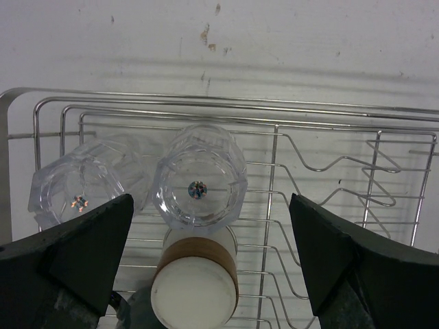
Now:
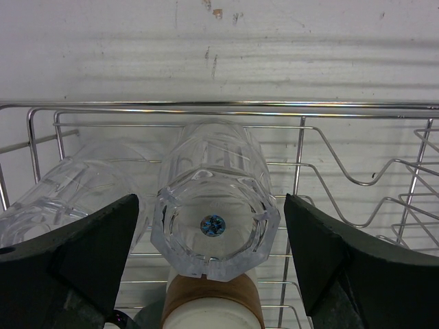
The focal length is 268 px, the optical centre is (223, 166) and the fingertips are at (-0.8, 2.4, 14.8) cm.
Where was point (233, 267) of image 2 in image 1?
[213, 225]
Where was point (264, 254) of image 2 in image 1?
[236, 214]
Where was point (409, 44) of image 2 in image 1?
[361, 76]
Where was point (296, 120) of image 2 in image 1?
[271, 129]
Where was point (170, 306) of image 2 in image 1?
[162, 263]
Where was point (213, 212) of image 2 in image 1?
[198, 179]
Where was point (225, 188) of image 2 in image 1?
[209, 161]
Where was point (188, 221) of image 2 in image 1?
[179, 185]
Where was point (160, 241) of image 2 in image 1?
[158, 200]
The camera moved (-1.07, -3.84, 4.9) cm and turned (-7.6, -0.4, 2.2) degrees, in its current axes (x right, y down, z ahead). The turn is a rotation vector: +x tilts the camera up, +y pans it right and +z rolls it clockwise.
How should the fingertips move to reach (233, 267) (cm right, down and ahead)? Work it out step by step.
In image 1: (213, 225)
Lens distortion: small
Without the rotation = (213, 225) rotated by (7.6, 0.4, -2.2) degrees = (217, 189)
Shift in y = 189 - 267 = -78 px
Pixels from centre = 189 - 166 = 23 px
Depth = (focal length * move down - pixels from centre * move ahead) / shift = (268 * (-3.84) - 23 * 4.9) / (-78) = (-1029.12 - 112.7) / (-78) = -1141.82 / (-78) = 14.6 cm
Right of the camera = (x - centre x) * depth / focal length = (233 - 223) * 14.6 / 268 = 0.5 cm
Down from the camera = (y - centre y) * depth / focal length = (267 - 166) * 14.6 / 268 = 5.5 cm
Offset = (right, down, depth) - fingertips = (0.5, 5.5, 14.6) - (-0.8, 2.4, 14.8) = (1.3, 3.1, -0.2) cm
Is that point where the fingertips would close? no
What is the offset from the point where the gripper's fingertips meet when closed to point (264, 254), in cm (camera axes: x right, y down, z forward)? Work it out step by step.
In image 1: (236, 214)
Lens distortion: small
Without the rotation = (236, 214) rotated by (7.6, 0.4, -2.2) degrees = (239, 177)
Shift in y = 177 - 254 = -77 px
Pixels from centre = 177 - 166 = 11 px
Depth = (focal length * move down - pixels from centre * move ahead) / shift = (268 * (-3.84) - 11 * 4.9) / (-77) = (-1029.12 - 53.9) / (-77) = -1083.02 / (-77) = 14.1 cm
Right of the camera = (x - centre x) * depth / focal length = (264 - 223) * 14.1 / 268 = 2.2 cm
Down from the camera = (y - centre y) * depth / focal length = (254 - 166) * 14.1 / 268 = 4.6 cm
Offset = (right, down, depth) - fingertips = (2.2, 4.6, 14.1) - (-0.8, 2.4, 14.8) = (3.0, 2.2, -0.7) cm
Is that point where the fingertips would close? maybe
